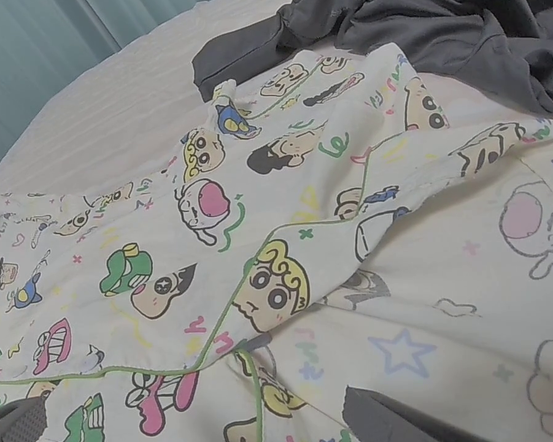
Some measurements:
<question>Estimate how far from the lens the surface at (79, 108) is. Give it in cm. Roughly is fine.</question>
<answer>69</answer>
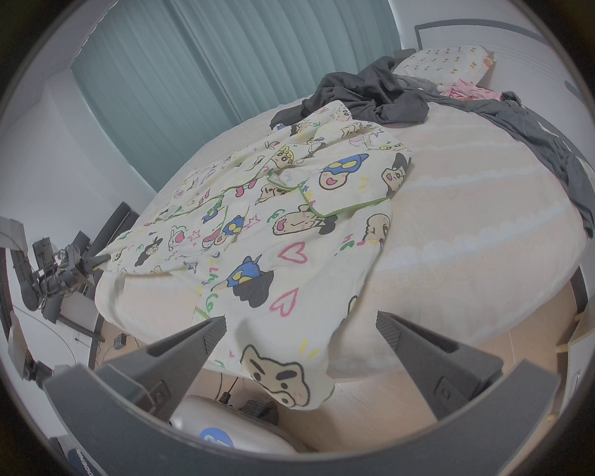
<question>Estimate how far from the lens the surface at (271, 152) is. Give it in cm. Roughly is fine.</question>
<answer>27</answer>
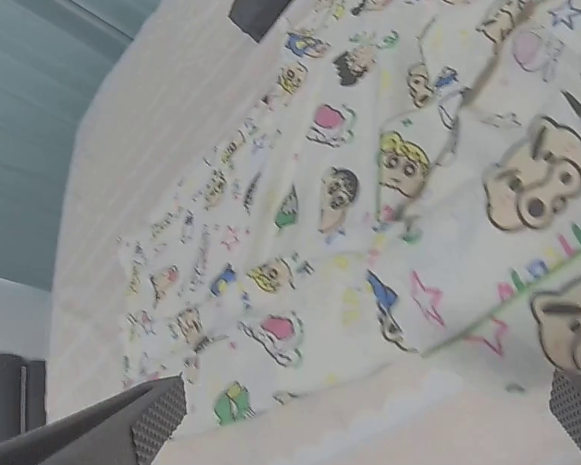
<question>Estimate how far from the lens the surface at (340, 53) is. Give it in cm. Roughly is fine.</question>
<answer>33</answer>
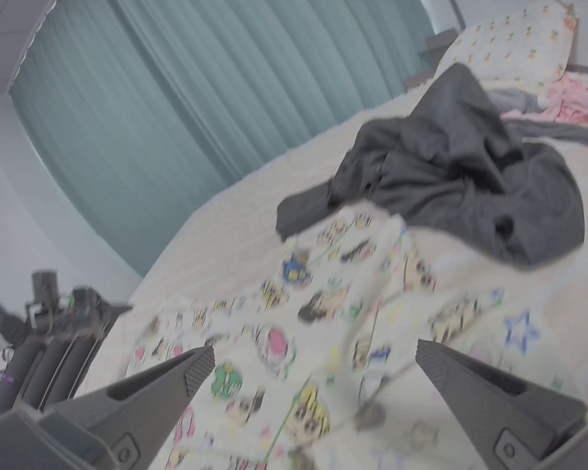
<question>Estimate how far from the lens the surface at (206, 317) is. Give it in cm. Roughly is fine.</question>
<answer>33</answer>
